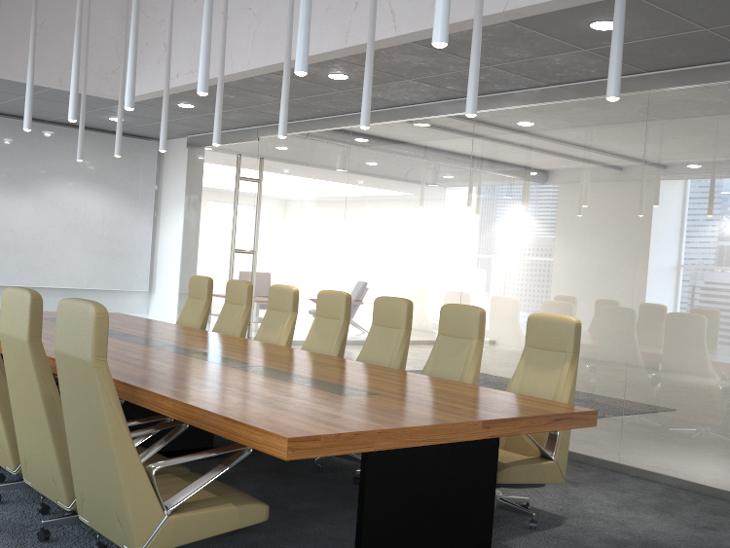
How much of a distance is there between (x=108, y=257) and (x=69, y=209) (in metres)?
0.98

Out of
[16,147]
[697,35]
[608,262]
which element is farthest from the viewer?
[16,147]

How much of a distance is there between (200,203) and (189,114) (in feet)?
6.76

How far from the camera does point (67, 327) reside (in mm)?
3936

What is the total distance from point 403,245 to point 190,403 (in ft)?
18.9

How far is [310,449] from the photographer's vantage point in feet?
12.3

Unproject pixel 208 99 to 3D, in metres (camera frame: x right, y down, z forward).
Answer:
(-1.87, -2.09, 10.31)

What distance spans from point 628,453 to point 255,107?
5956mm

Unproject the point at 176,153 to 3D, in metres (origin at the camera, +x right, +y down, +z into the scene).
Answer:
(-3.06, -1.96, 13.96)

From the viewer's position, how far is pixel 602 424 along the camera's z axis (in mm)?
7813

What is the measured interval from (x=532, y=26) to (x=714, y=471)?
3802mm

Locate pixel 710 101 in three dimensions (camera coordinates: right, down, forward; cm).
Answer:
(283, -141, 723)

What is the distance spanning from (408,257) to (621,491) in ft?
12.3

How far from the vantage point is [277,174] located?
11.8m

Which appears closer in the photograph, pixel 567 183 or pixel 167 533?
pixel 167 533

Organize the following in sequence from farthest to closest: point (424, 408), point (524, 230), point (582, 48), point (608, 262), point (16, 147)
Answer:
point (16, 147) > point (524, 230) > point (608, 262) > point (582, 48) > point (424, 408)

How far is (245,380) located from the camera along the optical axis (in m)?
5.30

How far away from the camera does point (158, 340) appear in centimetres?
727

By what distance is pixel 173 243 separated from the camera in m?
13.9

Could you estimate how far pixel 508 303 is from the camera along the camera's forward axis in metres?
8.68

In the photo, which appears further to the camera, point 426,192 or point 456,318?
point 426,192

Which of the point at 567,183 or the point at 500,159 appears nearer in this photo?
the point at 567,183

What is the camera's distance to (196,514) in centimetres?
399
